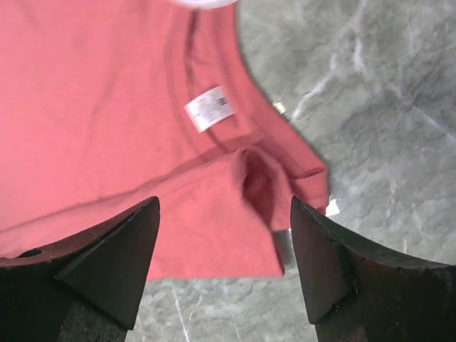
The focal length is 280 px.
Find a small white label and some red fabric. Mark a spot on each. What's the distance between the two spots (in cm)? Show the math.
Small white label: pixel (209, 108), depth ≈ 22.4 cm
Red fabric: pixel (100, 75), depth ≈ 28.3 cm
Difference in the image plane ≈ 12.6 cm
Depth difference = 28.3 − 22.4 = 5.9 cm
Total distance = √(difference in the image plane² + depth difference²) = √(12.6² + 5.9²) = 13.9 cm
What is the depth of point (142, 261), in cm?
12.2
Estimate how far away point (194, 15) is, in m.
0.22
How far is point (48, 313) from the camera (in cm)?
6.3
